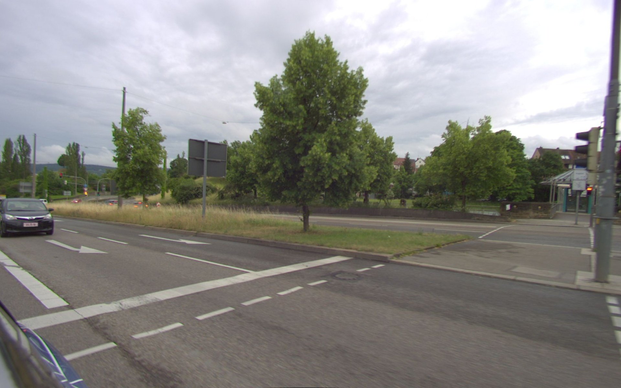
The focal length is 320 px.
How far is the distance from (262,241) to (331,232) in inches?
186

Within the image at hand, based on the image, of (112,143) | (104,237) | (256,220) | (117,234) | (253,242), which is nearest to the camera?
(253,242)

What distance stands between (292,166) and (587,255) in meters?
10.7

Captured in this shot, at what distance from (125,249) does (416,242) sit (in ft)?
32.9

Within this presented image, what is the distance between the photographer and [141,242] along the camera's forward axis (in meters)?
12.6

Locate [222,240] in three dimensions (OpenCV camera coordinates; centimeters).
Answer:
(-340, 187, 1313)

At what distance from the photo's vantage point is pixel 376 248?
31.9 ft

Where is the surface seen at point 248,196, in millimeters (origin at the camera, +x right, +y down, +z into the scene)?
(-9570, 560, 53657)

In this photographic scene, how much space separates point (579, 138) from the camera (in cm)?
669

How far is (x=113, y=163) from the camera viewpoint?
23.7 meters

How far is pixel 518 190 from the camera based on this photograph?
7679 centimetres

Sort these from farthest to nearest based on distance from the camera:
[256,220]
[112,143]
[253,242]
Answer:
[112,143], [256,220], [253,242]

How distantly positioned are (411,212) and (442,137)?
754 cm

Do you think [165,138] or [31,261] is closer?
[31,261]

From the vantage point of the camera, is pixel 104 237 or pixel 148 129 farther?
pixel 148 129

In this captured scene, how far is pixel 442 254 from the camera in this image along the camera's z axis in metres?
9.90

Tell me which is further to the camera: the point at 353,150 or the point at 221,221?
the point at 221,221

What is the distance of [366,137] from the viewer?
12.4m

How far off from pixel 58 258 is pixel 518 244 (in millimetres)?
16428

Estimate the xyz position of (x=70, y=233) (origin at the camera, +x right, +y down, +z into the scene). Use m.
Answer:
(-11.50, 1.94, 15.77)

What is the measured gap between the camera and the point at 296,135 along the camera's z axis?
14.8m

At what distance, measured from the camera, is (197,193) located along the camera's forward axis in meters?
60.2

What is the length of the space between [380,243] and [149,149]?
2100cm
